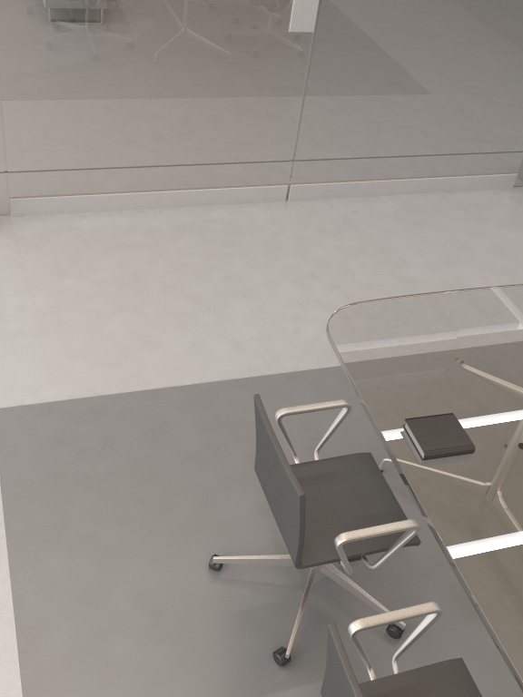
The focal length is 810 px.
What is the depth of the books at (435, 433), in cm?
261.9
